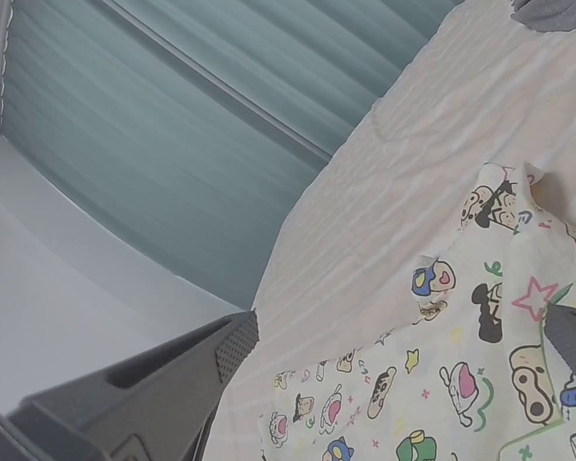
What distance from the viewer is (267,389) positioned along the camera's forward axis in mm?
617

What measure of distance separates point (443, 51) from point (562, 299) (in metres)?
0.78

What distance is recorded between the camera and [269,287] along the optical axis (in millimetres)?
1088

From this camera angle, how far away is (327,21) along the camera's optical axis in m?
1.15

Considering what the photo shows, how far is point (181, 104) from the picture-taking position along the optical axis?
159.9 cm

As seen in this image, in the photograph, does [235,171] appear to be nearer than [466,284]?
No

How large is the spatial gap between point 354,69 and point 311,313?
1.12m

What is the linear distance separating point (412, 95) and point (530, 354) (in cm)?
73.4

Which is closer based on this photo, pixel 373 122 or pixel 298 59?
pixel 373 122

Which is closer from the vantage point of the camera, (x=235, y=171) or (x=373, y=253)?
(x=373, y=253)

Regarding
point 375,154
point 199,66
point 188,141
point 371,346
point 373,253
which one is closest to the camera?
point 371,346

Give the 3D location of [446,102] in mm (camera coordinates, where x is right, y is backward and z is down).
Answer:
(277, -462, -227)

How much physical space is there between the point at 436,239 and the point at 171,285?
2483mm

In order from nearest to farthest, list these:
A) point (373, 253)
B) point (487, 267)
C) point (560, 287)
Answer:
1. point (560, 287)
2. point (487, 267)
3. point (373, 253)

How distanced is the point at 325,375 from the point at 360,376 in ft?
0.26

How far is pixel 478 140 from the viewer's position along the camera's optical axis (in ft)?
1.04

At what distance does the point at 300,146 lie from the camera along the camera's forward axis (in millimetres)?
1572

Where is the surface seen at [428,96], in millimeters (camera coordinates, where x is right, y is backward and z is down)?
(299, -575, -293)

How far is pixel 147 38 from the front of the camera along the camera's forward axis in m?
1.41

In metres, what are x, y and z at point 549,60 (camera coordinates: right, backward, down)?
(0.301, -0.230, -0.195)

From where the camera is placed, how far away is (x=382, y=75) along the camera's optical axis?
122.6cm

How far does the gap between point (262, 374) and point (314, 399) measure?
30.0 centimetres

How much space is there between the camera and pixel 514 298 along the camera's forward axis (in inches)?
5.56
